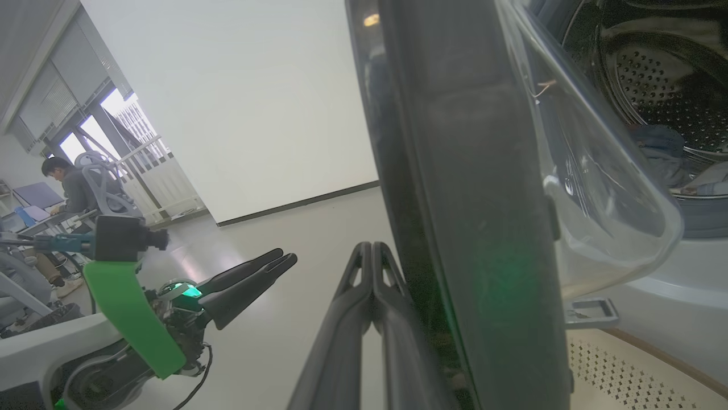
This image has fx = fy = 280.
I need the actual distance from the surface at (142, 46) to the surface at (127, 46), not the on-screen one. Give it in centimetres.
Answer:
15 cm
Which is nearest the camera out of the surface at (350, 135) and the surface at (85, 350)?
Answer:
the surface at (85, 350)
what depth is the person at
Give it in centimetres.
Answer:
239 cm
